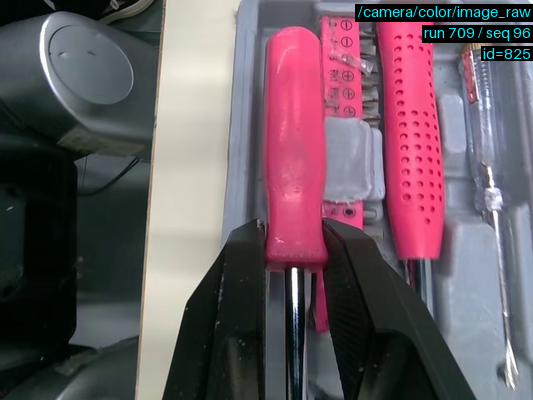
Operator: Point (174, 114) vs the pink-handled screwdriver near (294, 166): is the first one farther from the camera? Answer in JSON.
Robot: {"answer": true}
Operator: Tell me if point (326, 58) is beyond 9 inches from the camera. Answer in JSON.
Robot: {"answer": false}
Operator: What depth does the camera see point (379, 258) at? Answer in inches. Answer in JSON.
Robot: {"answer_in": 2.9}
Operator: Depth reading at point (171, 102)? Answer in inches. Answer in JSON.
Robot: {"answer_in": 5.7}
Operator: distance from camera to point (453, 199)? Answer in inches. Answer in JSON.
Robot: {"answer_in": 5.0}
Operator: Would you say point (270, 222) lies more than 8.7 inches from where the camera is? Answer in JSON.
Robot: {"answer": false}
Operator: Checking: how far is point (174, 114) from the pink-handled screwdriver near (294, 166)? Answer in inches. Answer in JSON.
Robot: {"answer_in": 2.9}
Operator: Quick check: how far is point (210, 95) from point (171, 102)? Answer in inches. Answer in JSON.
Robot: {"answer_in": 0.7}
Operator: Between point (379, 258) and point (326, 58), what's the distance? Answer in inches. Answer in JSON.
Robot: {"answer_in": 3.6}
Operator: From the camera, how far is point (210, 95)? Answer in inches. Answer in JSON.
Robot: {"answer_in": 5.6}
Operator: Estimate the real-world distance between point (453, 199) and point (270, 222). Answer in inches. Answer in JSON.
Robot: {"answer_in": 3.1}
